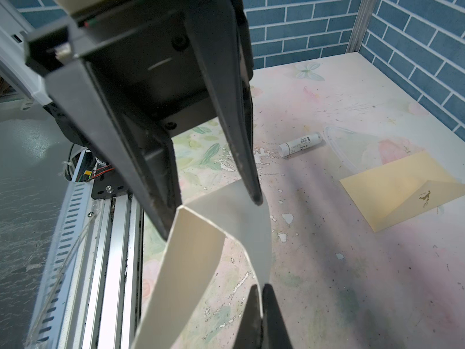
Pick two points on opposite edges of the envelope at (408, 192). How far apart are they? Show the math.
Real span ≈ 11.8 cm
Edge pixels: (395, 160), (417, 215)
Apparent span = sqrt((417 - 395)^2 + (215 - 160)^2) = 59 px
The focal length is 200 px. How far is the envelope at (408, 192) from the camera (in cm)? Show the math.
Depth = focal length * real span / apparent span = 200 * 11.8 / 59 = 40.0 cm
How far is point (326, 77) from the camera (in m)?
0.604
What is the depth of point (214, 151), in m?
0.440
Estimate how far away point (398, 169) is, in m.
0.412
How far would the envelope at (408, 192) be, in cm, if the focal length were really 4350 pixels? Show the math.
Depth = focal length * real span / apparent span = 4350 * 11.8 / 59 = 870.0 cm
